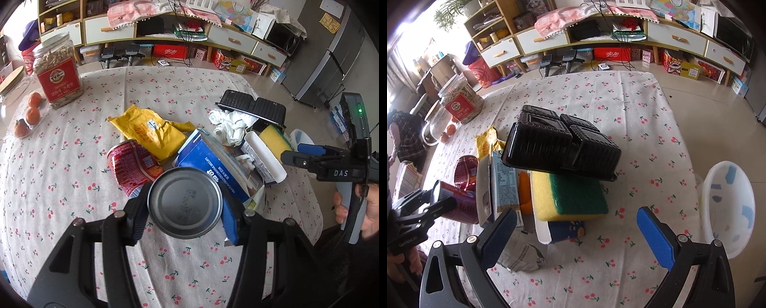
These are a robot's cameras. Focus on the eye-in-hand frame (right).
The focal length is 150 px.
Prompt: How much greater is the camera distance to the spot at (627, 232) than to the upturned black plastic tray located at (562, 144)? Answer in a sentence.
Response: That's about 4.9 cm.

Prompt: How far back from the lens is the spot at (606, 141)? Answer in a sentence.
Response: The camera is 14.0 cm from the spot at (606, 141).

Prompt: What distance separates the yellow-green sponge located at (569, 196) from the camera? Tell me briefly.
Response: Maybe 12.2 cm.

